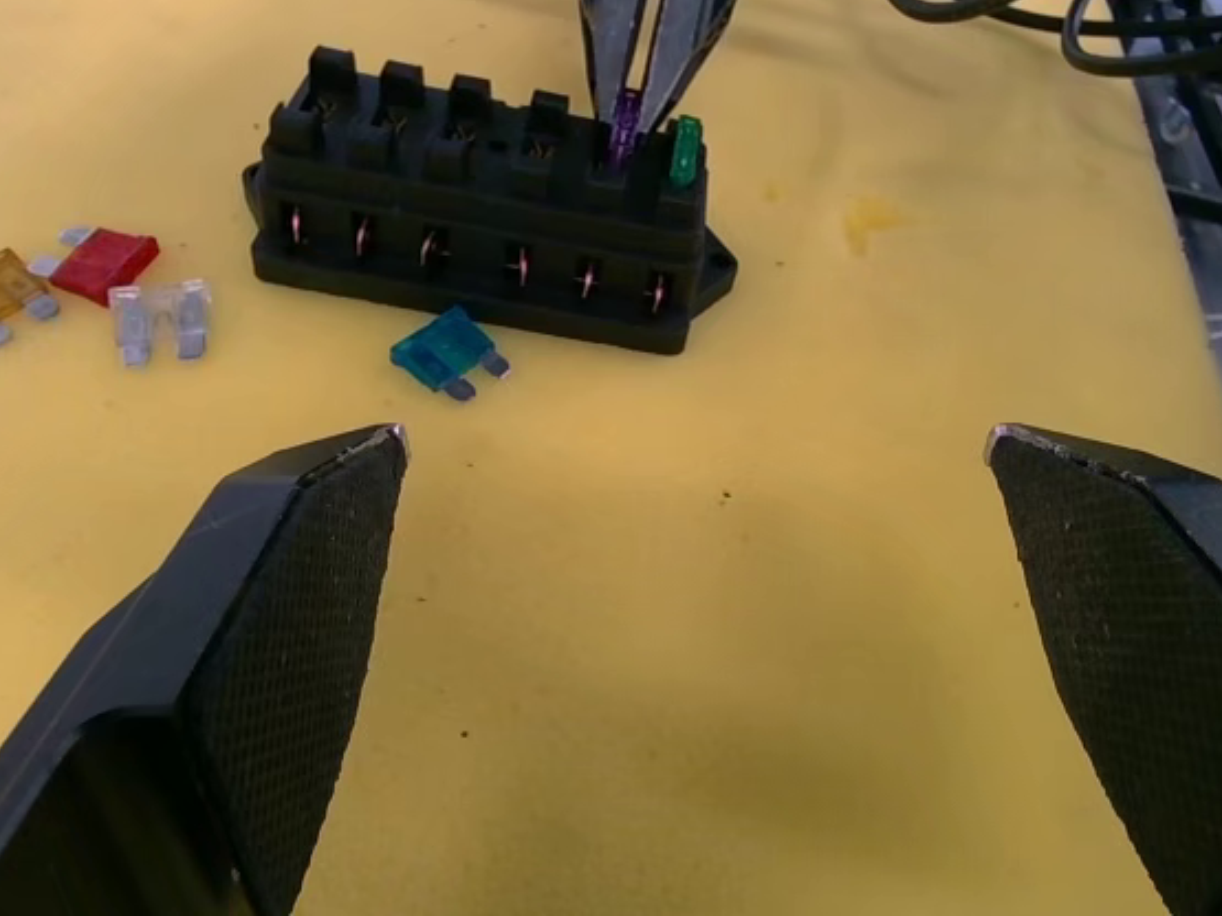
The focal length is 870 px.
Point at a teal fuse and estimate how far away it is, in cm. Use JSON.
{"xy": [450, 346], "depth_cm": 17.9}
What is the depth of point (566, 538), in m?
0.15
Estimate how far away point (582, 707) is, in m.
0.14
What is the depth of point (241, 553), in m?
0.07
